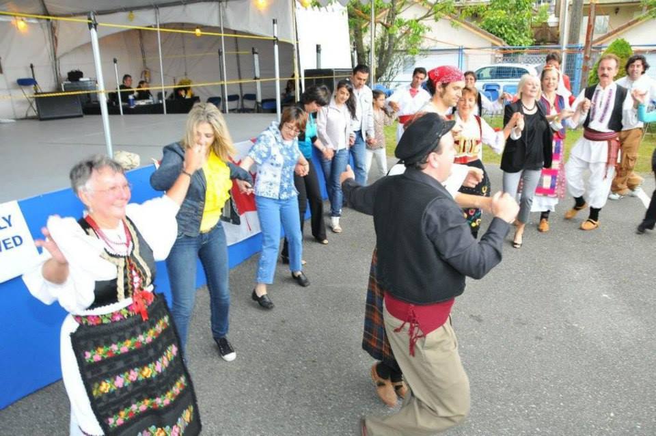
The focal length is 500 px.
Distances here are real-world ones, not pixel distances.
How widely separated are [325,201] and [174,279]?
14.1 feet

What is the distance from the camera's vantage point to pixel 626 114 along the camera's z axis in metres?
5.86

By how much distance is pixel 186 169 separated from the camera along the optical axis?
2359 mm

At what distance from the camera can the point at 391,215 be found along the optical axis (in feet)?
6.91

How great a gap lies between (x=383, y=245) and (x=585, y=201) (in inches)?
199

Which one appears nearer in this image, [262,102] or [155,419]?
[155,419]

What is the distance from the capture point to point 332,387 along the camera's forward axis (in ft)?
10.0

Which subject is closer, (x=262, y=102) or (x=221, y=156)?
(x=221, y=156)

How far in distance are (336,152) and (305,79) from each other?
353cm

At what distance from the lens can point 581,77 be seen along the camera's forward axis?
15820 mm

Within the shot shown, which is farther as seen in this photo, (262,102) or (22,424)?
(262,102)

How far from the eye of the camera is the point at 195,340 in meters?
3.60

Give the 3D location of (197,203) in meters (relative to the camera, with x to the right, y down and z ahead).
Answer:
(-0.76, -0.08, 2.88)

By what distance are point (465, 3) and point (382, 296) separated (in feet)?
51.1

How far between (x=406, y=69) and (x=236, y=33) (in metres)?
10.7

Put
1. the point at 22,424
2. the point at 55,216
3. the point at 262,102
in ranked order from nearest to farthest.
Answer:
the point at 55,216 → the point at 22,424 → the point at 262,102

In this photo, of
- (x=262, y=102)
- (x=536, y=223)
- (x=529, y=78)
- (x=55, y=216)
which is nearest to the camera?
(x=55, y=216)

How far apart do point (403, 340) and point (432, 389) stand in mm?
235

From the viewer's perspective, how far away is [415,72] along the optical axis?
730 centimetres

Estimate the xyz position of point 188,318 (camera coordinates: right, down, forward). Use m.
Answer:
(-0.83, 0.60, 2.96)

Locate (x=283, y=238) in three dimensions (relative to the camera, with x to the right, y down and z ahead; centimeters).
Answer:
(-51, 23, 566)

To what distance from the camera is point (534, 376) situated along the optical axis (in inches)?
123

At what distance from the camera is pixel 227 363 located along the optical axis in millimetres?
3332
